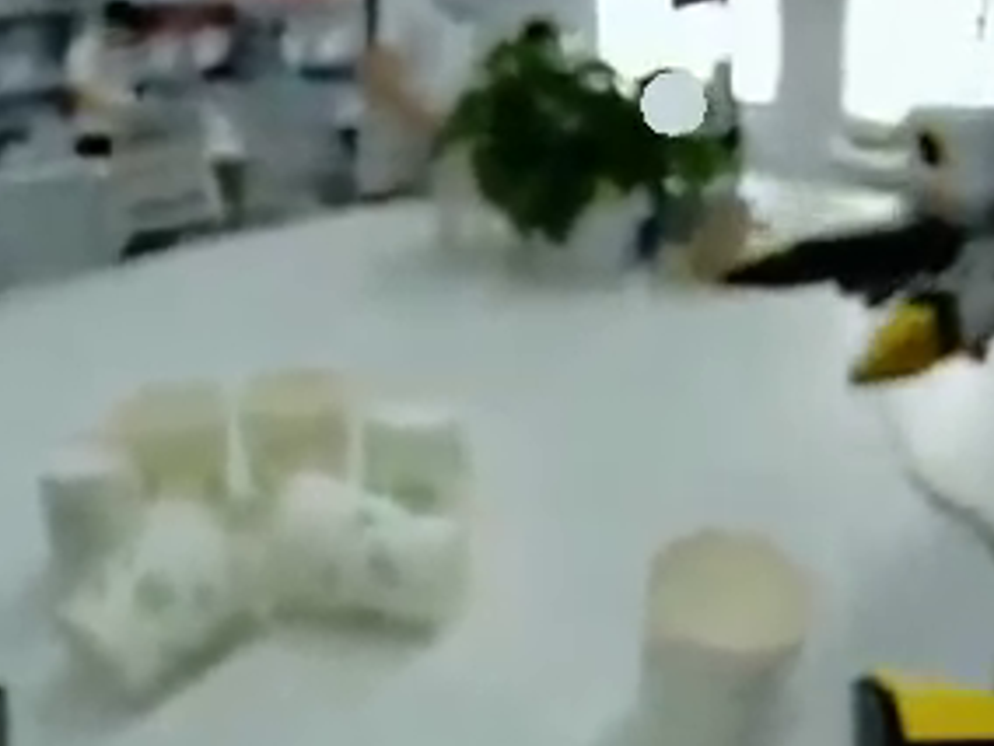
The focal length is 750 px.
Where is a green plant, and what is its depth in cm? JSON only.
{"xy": [551, 134], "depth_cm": 82.0}
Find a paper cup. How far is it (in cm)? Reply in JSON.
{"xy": [729, 597], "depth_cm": 24.6}
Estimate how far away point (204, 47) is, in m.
4.75
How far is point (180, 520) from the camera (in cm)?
34.1
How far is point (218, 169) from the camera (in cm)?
295.4
